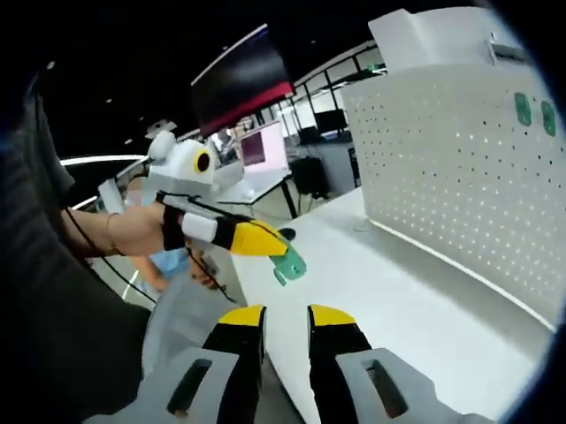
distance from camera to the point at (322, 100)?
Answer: 428.1 centimeters
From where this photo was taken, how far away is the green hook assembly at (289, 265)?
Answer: 17.2 centimeters
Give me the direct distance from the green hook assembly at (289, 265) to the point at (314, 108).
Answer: 563.4 centimeters
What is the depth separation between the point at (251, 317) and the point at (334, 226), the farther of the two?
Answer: 46.7 centimeters
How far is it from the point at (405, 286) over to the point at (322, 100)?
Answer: 526.3 centimeters
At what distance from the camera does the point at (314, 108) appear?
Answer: 470.6 centimeters
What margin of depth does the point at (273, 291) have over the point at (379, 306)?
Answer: 12.0 centimeters
